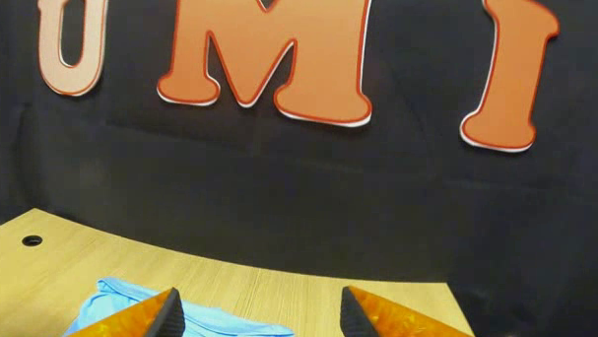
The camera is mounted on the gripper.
pixel (x=354, y=72) vs pixel (x=112, y=204) closest: pixel (x=354, y=72)
pixel (x=79, y=195) vs pixel (x=433, y=175) closest: pixel (x=433, y=175)
line length pixel (x=504, y=224) to pixel (x=132, y=97): 730 mm
